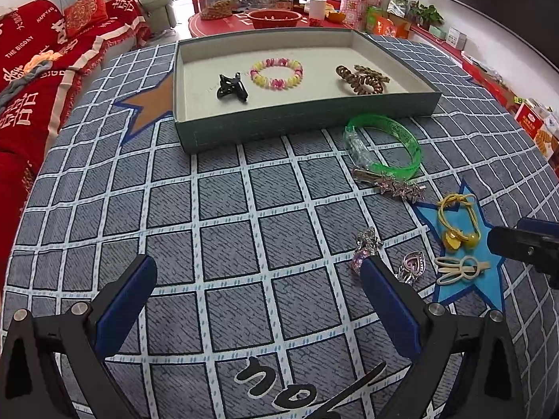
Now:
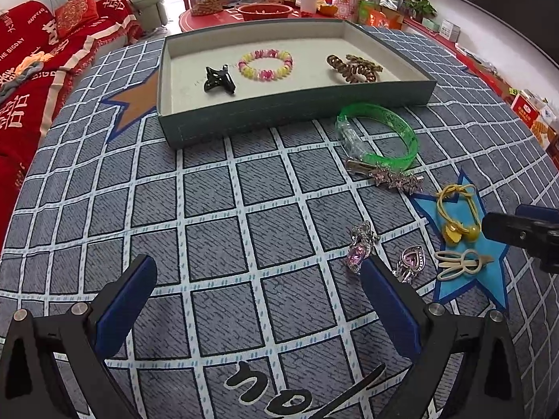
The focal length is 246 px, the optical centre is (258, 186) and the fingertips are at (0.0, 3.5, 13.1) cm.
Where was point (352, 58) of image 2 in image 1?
[360, 68]
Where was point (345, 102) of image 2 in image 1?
[353, 112]
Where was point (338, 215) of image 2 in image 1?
[345, 221]
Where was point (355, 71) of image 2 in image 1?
[363, 82]
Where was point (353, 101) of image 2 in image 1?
[360, 112]
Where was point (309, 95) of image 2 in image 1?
[319, 106]
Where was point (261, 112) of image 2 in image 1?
[273, 122]
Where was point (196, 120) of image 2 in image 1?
[211, 127]
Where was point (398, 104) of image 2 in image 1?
[404, 115]
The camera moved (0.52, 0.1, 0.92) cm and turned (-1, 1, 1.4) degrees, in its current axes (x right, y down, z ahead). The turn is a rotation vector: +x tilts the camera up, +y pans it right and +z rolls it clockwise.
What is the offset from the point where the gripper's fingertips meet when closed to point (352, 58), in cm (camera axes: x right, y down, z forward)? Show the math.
Match in image 1: (360, 68)
Lens distortion: too large to triangulate
Depth ≈ 24.8 cm
Right of the camera ≈ 11.2 cm
Down from the camera ≈ -15.3 cm
Offset = (right, down, depth) - fingertips = (11.2, -15.3, 24.8) - (0.0, 3.5, 13.1) = (11.2, -18.8, 11.7) cm
Between the fingers? no
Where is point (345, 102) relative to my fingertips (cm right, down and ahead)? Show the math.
Match in image 1: (353, 112)
Lens distortion: small
With the camera's turn undone = (353, 112) rotated by (1, -1, -1.4) degrees = (347, 106)
Shift in y = 106 - 102 = 4 px, too small to triangulate
Depth ≈ 19.9 cm
Right of the camera ≈ 7.7 cm
Down from the camera ≈ -7.5 cm
Offset = (right, down, depth) - fingertips = (7.7, -7.5, 19.9) - (0.0, 3.5, 13.1) = (7.7, -11.0, 6.8) cm
Between the fingers? no
